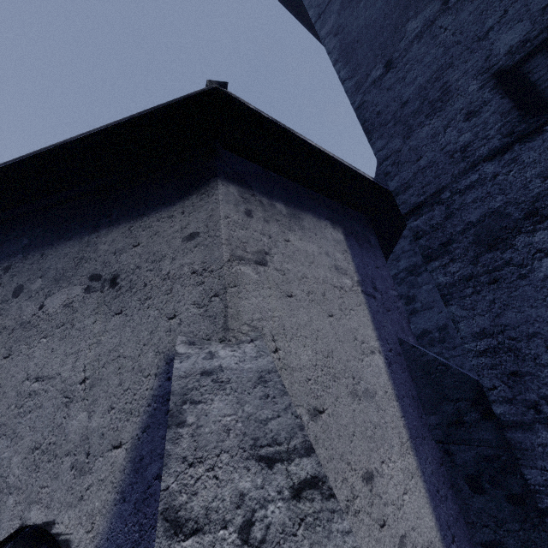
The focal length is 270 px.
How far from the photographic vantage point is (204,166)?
308 cm

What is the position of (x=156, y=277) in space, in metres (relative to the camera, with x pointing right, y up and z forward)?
(-1.12, -0.04, 2.60)

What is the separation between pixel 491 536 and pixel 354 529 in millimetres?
1759

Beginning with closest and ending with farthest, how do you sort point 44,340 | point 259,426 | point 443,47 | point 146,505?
point 259,426 < point 146,505 < point 44,340 < point 443,47

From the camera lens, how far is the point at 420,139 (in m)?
3.55

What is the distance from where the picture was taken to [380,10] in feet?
14.7

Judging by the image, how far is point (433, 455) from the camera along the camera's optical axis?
2998mm

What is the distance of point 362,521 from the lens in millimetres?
2133

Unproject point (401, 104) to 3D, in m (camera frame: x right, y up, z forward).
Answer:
(1.80, 2.40, 3.88)

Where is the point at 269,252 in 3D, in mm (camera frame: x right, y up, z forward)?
(-50, 231, 2900)

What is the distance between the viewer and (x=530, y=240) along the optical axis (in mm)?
2521

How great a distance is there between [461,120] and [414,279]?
338cm

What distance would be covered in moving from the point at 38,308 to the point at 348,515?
3426 millimetres

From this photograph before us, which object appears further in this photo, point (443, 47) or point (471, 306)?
point (443, 47)

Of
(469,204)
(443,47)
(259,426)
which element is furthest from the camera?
(443,47)

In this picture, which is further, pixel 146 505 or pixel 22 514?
pixel 22 514

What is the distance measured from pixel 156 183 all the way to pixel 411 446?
13.1 feet

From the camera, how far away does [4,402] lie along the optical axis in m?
2.45

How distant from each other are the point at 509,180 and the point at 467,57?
171 centimetres

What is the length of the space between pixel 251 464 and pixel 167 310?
1.56 metres

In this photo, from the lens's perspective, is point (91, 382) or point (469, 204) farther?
point (469, 204)

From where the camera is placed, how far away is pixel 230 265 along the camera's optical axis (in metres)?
2.51

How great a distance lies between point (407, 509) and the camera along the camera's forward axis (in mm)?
2443
